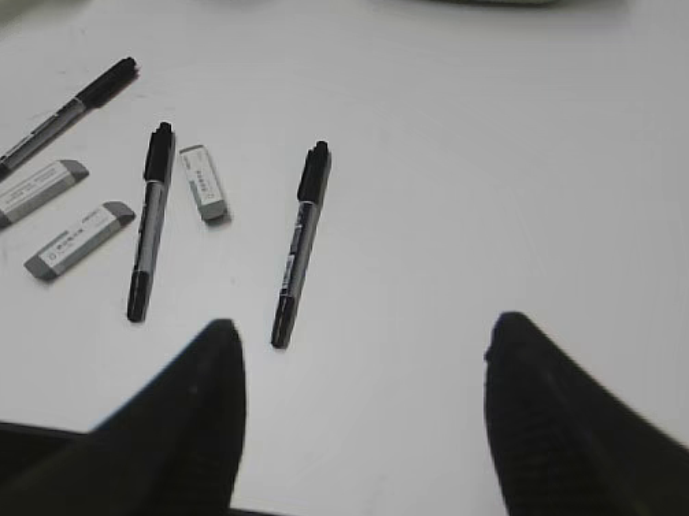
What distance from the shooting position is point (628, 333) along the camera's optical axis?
33.1cm

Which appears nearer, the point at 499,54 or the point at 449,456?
the point at 449,456

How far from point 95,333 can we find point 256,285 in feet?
0.273

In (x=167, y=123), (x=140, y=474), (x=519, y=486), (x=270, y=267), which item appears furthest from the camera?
(x=167, y=123)

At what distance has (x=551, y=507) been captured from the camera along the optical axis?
0.089 meters

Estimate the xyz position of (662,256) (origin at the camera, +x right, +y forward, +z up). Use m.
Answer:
(0.169, 0.353, 0.001)

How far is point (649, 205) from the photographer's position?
1.215 feet

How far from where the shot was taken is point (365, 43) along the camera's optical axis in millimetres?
452

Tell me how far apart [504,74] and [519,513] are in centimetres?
37.1

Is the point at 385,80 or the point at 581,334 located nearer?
the point at 581,334

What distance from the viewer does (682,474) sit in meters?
0.072

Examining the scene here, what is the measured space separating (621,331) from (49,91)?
37.5cm

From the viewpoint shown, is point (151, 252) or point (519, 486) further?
point (151, 252)

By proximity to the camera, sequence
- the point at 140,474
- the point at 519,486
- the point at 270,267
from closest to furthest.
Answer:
1. the point at 140,474
2. the point at 519,486
3. the point at 270,267

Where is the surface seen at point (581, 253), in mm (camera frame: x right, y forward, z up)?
(127, 357, 2)

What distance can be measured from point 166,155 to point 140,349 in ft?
0.395

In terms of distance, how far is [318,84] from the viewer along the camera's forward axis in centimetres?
43.4

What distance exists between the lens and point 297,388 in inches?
12.91

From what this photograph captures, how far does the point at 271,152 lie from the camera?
40.6 centimetres

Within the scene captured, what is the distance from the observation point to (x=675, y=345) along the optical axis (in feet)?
1.073

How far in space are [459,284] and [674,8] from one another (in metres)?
0.272

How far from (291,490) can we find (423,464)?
2.36 inches

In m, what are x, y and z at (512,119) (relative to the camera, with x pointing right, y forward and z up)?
(0.104, 0.409, 0.086)
